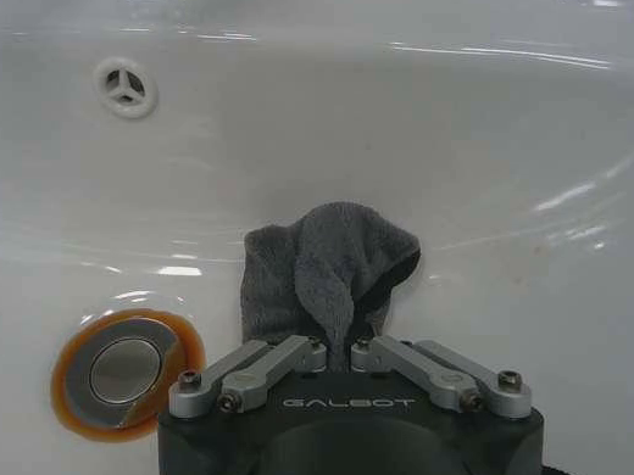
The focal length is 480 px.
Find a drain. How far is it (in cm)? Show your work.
Pixel: (126, 89)
Edge pixels: (111, 59), (140, 117)
Size in the image = √((140 − 111)² + (117 − 59)²) = 65 px
Real size ≈ 2.8 cm
Depth = focal length × real size / size in the image = 480 × 2.8 / 65 = 20.7 cm
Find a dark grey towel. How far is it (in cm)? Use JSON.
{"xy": [321, 275], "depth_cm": 18.9}
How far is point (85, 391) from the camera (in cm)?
22.3
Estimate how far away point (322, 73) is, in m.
0.20
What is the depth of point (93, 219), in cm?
25.4
